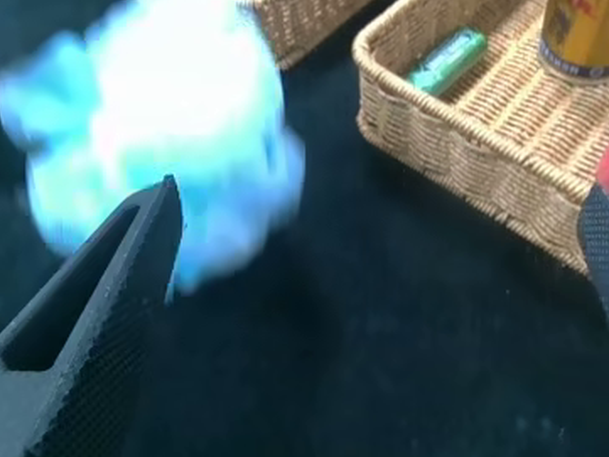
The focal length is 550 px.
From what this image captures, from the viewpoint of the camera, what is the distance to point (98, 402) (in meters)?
0.09

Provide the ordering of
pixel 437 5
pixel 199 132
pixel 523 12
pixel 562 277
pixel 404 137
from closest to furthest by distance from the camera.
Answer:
pixel 199 132, pixel 562 277, pixel 404 137, pixel 437 5, pixel 523 12

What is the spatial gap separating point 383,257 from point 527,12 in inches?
9.56

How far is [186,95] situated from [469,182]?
0.615ft

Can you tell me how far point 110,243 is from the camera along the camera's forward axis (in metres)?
0.10

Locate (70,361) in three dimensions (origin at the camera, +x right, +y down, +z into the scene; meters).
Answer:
(-0.034, 0.019, 0.082)

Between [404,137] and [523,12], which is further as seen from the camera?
[523,12]

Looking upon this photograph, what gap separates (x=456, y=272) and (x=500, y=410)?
0.269 feet

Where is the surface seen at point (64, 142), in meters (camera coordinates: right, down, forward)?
(-0.101, -0.036, 0.238)

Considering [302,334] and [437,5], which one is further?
[437,5]

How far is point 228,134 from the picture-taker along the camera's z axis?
214 millimetres

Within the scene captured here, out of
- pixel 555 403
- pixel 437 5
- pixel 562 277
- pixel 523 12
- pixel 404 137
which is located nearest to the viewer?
pixel 555 403

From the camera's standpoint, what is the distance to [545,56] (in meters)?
0.38

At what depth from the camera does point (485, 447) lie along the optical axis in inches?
10.55

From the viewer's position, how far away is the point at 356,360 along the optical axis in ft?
0.99

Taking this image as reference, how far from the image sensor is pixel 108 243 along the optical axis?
0.10 meters

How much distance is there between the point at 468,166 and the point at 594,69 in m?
0.13

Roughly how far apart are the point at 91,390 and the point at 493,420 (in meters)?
0.24

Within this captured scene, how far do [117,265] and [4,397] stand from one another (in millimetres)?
30

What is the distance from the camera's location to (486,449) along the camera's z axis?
0.27 metres

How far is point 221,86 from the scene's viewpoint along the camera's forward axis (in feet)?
0.71

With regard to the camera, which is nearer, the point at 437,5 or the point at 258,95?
the point at 258,95

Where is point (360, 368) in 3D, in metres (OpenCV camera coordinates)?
(0.031, 0.077, 0.298)
